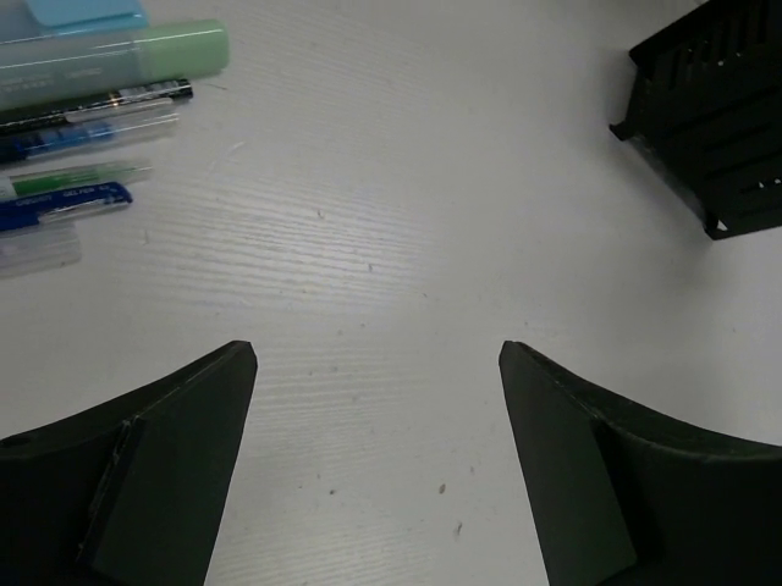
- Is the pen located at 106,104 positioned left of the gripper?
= yes
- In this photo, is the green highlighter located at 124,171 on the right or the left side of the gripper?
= left
